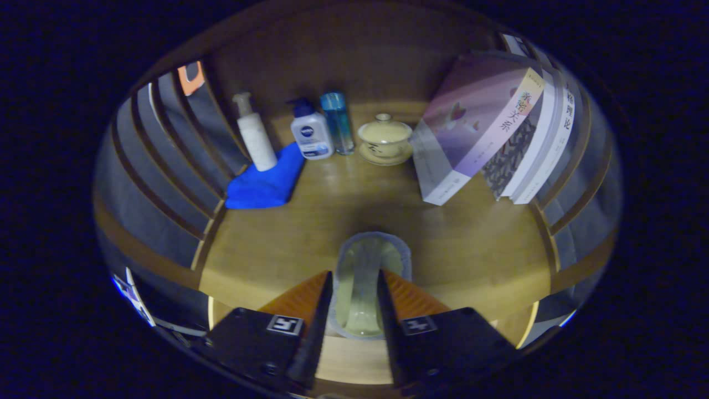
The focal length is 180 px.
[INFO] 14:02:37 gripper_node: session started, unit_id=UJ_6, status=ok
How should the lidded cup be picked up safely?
Lift it gently from underneath and keep it level so the lid doesn't slide off.
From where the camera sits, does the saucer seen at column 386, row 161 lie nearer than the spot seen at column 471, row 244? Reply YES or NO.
NO.
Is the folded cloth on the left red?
No, the cloth is blue.
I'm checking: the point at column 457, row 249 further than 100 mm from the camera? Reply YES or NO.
YES.
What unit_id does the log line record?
UJ_6
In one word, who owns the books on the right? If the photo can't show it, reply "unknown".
Unknown
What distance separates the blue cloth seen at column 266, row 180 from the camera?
265 mm.
